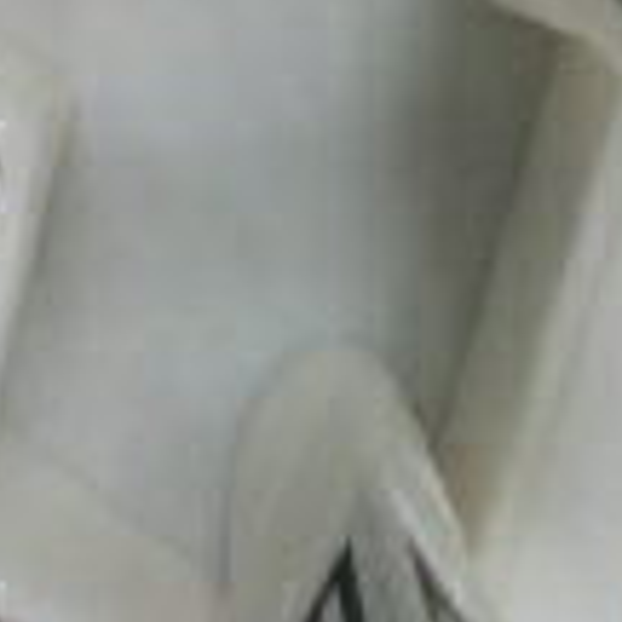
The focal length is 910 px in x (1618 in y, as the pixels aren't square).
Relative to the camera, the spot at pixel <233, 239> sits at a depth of 140 millimetres.
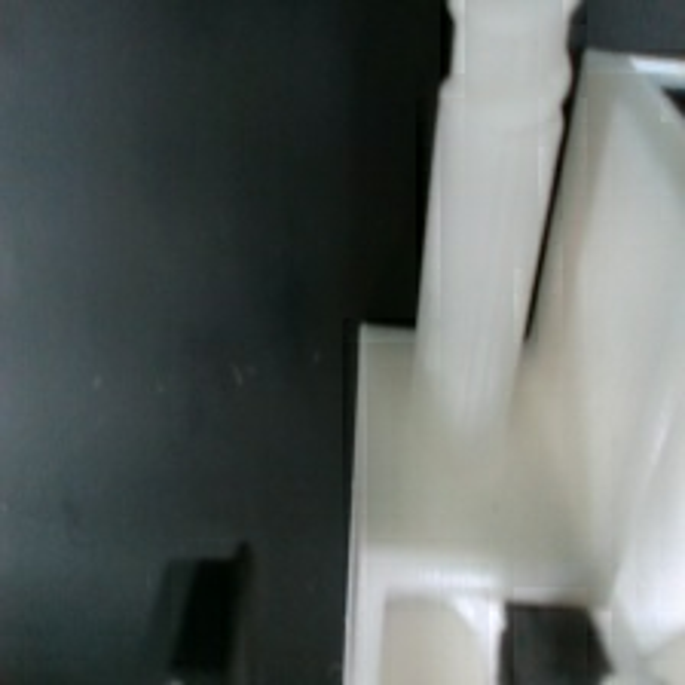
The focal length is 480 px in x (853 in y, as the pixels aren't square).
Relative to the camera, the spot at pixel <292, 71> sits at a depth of 75 millimetres.
